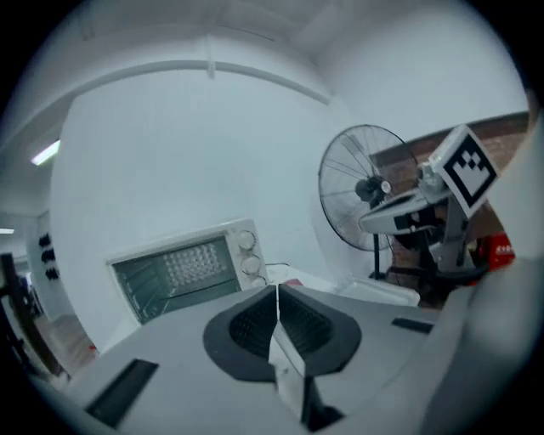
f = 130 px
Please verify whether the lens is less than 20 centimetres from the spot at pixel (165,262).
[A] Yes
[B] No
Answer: [B]
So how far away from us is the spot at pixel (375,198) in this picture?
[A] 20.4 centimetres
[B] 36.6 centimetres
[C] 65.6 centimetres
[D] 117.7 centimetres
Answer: [C]
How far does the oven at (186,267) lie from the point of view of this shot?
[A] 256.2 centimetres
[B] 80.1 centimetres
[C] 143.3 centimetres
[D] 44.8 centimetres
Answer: [D]
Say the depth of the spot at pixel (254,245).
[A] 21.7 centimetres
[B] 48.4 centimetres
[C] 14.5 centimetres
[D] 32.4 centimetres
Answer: [D]
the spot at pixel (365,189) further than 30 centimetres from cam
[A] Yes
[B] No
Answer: [A]
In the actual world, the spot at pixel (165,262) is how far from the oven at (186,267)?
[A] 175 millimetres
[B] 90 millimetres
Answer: [B]
